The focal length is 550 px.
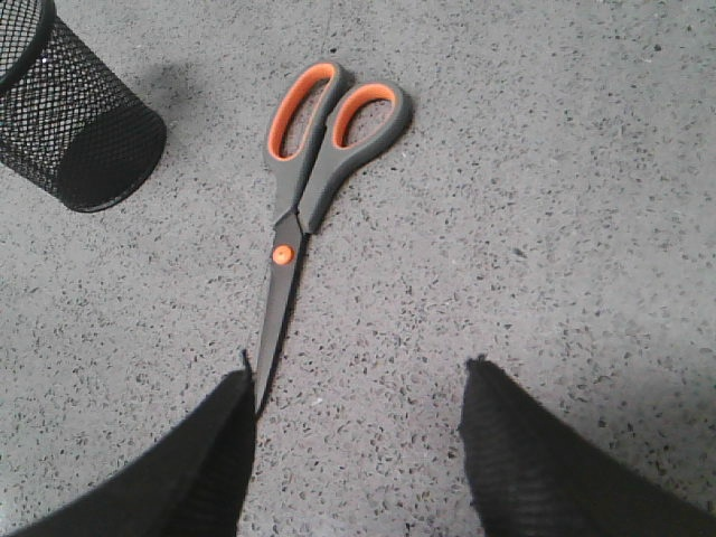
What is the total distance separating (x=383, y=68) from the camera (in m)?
0.317

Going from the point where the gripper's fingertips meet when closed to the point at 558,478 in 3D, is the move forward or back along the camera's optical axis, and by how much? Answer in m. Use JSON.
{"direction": "back", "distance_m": 0.046}

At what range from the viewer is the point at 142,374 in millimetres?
275

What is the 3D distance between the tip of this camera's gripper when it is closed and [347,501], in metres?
0.117

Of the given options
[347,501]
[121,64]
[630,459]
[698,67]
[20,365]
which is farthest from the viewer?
[121,64]

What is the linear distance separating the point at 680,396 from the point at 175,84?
343 millimetres

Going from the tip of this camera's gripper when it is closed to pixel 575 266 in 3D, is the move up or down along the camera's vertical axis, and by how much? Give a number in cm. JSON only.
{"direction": "up", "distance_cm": 2.8}

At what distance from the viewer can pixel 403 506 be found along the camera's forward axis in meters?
0.208

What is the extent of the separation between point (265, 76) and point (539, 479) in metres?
0.321

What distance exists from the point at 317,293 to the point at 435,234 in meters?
0.063

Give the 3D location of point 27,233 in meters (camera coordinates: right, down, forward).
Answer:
(-0.215, -0.015, 0.355)

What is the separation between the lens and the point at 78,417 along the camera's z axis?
276 millimetres

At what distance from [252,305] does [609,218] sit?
0.168 meters

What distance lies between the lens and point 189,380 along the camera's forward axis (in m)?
0.264

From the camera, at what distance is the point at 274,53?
35.6 cm

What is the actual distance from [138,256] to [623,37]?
28.0cm

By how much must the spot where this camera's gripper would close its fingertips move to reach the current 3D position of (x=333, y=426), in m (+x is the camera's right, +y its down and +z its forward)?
(-0.012, 0.039, 0.113)

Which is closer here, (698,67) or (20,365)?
(698,67)

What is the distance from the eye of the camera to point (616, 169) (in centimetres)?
24.0

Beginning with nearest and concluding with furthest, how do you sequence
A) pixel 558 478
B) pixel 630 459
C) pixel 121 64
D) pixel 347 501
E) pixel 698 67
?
pixel 558 478 → pixel 630 459 → pixel 347 501 → pixel 698 67 → pixel 121 64

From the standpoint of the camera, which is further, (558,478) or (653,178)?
(653,178)

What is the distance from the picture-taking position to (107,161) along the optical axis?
32.1 centimetres

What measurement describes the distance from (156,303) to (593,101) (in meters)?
0.242

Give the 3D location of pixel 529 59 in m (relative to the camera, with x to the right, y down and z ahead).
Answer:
(0.086, -0.101, 0.283)

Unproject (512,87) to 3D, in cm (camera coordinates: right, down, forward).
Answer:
(7.6, -8.6, 27.9)

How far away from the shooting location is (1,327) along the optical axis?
1.063ft

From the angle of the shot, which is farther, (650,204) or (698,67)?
(698,67)
